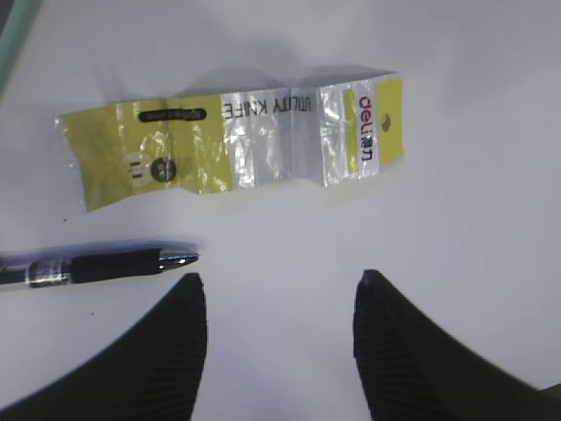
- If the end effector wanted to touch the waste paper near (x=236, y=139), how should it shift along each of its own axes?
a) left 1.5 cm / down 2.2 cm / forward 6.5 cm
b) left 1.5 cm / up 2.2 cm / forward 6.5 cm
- b
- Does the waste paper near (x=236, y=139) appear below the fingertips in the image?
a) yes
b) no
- b
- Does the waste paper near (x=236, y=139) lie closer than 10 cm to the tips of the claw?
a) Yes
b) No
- a
